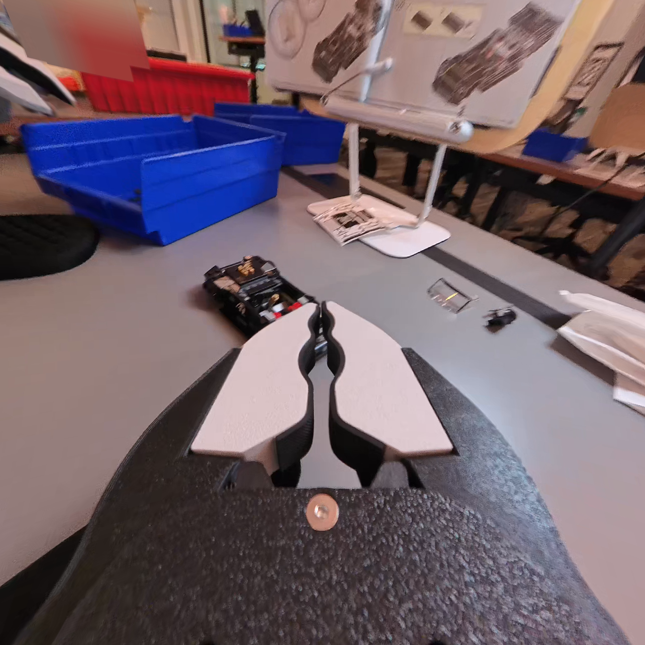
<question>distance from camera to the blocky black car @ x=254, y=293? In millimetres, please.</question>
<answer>About 259 millimetres from the camera.</answer>
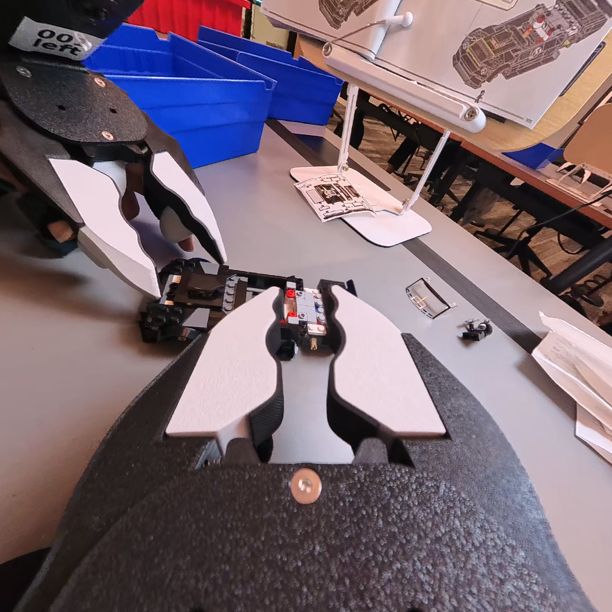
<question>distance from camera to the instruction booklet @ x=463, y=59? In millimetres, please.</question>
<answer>About 259 millimetres from the camera.</answer>
